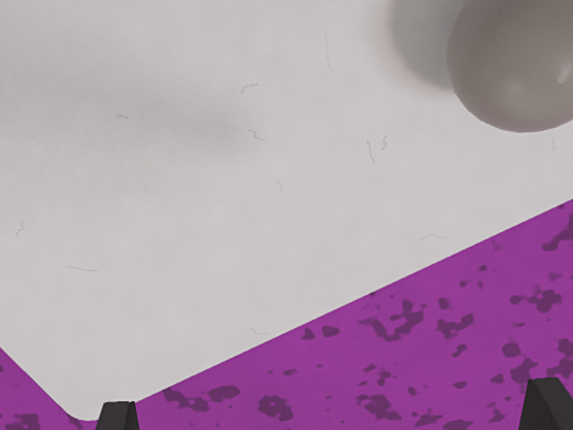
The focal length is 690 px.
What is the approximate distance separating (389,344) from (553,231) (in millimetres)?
68

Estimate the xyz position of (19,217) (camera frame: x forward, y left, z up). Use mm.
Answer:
(209, 82, -1)

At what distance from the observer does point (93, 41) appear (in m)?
0.184

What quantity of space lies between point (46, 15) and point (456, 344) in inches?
6.82

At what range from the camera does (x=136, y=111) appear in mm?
195

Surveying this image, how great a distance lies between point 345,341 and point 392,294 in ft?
0.082

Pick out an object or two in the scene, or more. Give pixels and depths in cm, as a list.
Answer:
- ball [532,50]: 15.5 cm

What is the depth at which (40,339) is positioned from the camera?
233 millimetres

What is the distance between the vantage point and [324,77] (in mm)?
194

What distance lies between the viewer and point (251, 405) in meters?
0.257

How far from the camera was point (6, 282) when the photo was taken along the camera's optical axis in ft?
0.723

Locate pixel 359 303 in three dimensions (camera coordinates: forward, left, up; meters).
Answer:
(0.236, -0.025, -0.030)

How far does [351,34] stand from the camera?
0.188 metres

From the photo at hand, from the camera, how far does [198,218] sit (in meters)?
0.214

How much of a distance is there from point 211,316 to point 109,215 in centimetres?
5.0
